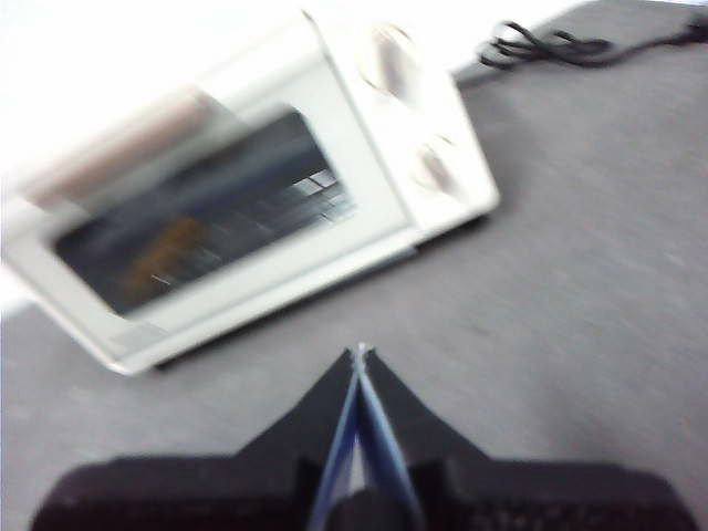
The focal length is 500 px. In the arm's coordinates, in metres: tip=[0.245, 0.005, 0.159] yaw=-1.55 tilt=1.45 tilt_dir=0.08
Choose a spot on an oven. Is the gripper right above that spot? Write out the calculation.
Oven: pixel (254, 189)
Spot straight below the gripper: below the picture
Offset right in the picture ≈ -0.087 m
Offset up in the picture ≈ 0.236 m
Picture right, in the arm's axes = (cos(yaw), sin(yaw)) = (cos(-1.55), sin(-1.55)) = (0.021, -1.000)
Picture up, in the arm's axes = (-sin(yaw), cos(yaw)) = (1.000, 0.021)
Move = offset right × picture right + offset up × picture up = -0.087 × (0.021, -1.000) + 0.236 × (1.000, 0.021) = (0.234, 0.092) m
New position = tip + move = (0.245, 0.005) + (0.234, 0.092) = (0.479, 0.097) m
Length of the move = √(0.234² + 0.092²) = 0.251 m
Lined up (within 0.02 m)? 0.251 ≥ 0.02, so no
